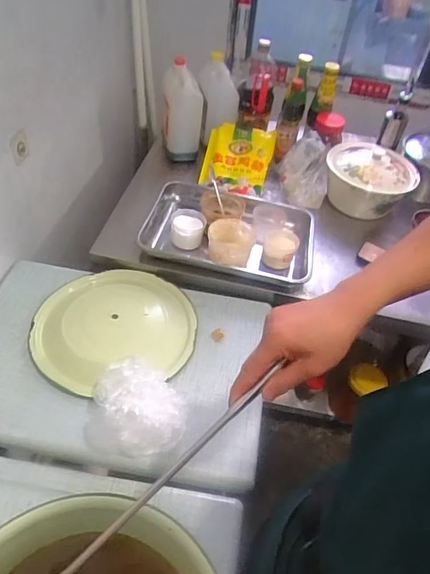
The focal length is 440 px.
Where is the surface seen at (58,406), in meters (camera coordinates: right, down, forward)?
(-0.264, 0.201, 0.737)

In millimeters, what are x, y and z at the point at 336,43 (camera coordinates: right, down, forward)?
(416, -833, 1528)

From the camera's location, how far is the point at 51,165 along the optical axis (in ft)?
3.910

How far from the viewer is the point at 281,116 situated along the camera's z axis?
1206 millimetres

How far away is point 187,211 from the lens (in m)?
0.986

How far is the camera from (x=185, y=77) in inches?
43.16

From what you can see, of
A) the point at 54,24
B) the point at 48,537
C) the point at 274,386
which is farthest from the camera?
the point at 54,24

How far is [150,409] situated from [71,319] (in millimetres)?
260

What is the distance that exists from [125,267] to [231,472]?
482mm

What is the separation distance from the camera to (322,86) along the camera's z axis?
1.156 m

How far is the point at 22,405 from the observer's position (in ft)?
2.413

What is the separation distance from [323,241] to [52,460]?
2.409ft

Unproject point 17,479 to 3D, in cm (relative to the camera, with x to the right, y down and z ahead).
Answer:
(-29.6, 28.8, 65.2)

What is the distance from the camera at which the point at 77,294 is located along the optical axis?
2.851ft

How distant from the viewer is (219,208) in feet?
3.367

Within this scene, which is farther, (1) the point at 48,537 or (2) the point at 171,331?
(2) the point at 171,331

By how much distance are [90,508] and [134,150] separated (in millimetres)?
1237

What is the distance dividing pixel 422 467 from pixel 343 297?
20.8 centimetres

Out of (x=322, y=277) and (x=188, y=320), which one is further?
(x=322, y=277)

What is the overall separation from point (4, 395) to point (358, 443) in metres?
0.637

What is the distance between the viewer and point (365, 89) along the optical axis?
1422mm

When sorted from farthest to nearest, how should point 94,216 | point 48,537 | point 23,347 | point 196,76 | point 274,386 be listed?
1. point 94,216
2. point 196,76
3. point 23,347
4. point 48,537
5. point 274,386

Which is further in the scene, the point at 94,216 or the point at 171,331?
the point at 94,216
